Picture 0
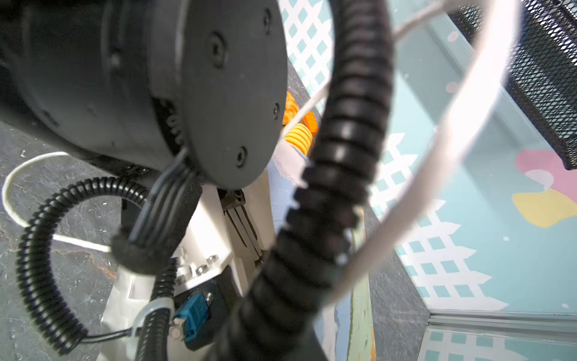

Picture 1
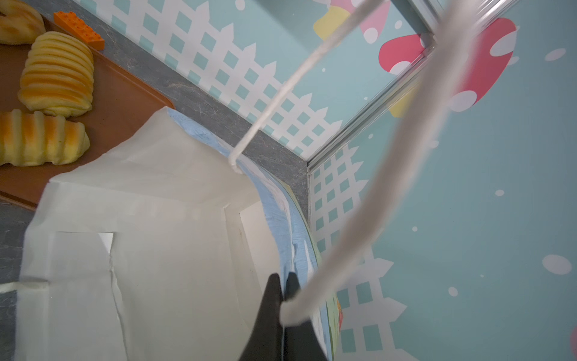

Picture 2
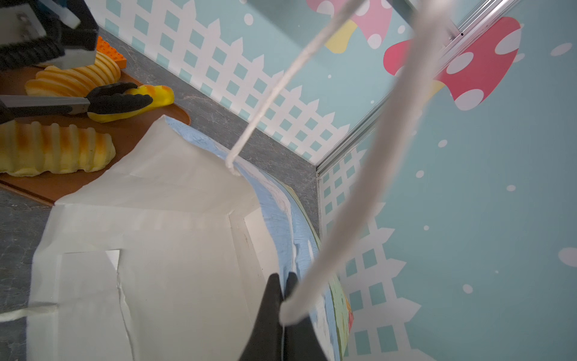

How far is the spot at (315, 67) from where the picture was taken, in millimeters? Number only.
512
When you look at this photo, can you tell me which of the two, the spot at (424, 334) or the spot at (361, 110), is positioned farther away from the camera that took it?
spot at (361, 110)
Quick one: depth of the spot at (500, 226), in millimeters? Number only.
260
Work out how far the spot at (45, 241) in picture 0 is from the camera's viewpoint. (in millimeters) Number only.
89
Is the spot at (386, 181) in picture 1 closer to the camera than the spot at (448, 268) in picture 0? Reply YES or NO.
YES
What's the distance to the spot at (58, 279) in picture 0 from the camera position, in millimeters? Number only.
206
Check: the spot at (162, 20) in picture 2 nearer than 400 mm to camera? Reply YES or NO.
NO
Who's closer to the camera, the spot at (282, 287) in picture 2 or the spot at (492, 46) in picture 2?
spot at (282, 287) in picture 2
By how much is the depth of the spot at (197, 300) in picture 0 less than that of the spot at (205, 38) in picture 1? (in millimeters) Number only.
357
